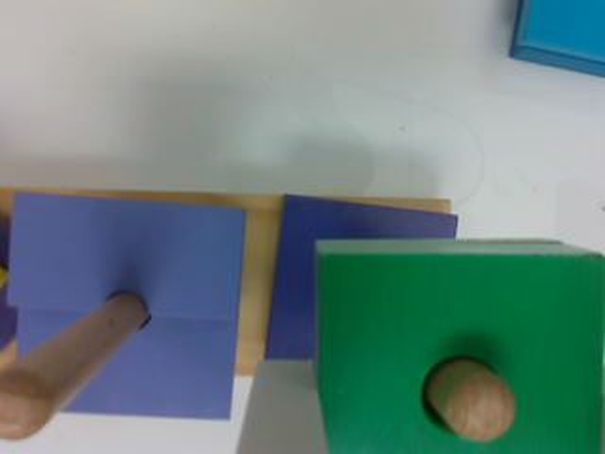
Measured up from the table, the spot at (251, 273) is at 2.0cm.
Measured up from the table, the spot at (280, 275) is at 3.1cm.
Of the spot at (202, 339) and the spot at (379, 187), the spot at (202, 339) is higher.
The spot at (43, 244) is 9.0cm above the table.
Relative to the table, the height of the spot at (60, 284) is 9.1cm.
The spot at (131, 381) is 8.2cm above the table.
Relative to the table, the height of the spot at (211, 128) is 0.0cm.
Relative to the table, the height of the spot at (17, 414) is 18.6cm.
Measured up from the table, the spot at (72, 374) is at 17.0cm.
